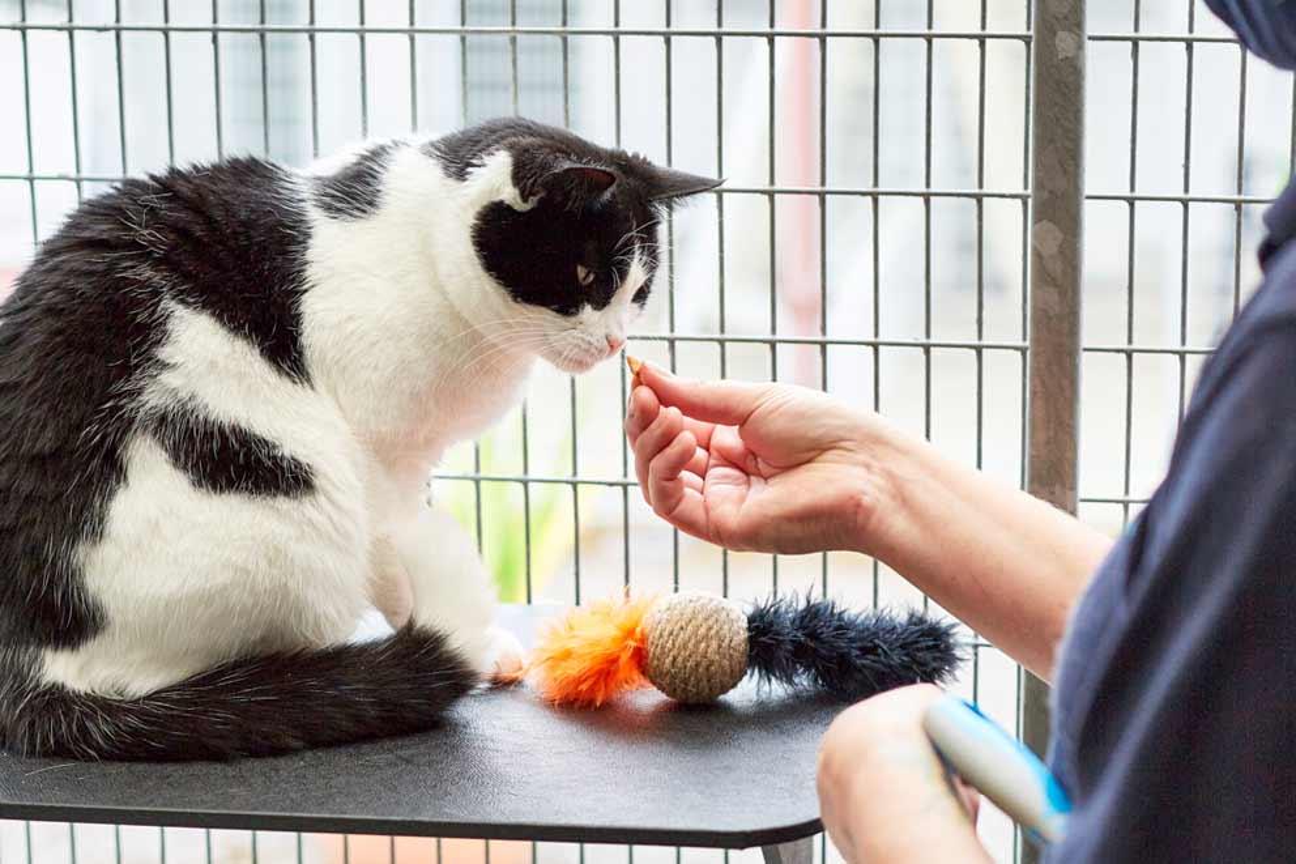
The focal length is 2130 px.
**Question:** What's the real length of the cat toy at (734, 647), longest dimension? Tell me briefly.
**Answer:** The estimate for the length of the cat toy at (734, 647) is 221 mm.

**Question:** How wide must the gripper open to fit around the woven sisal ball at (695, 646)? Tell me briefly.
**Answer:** The real-world width of the woven sisal ball at (695, 646) is close to 55 mm.

